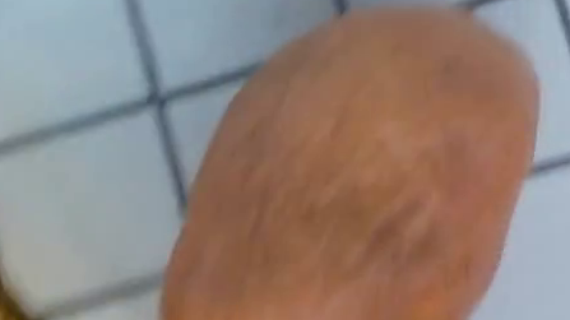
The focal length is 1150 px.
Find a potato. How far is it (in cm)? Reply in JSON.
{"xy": [347, 218], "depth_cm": 19.5}
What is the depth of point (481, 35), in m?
0.21
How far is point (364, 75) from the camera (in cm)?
20.1
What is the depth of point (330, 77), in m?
0.20
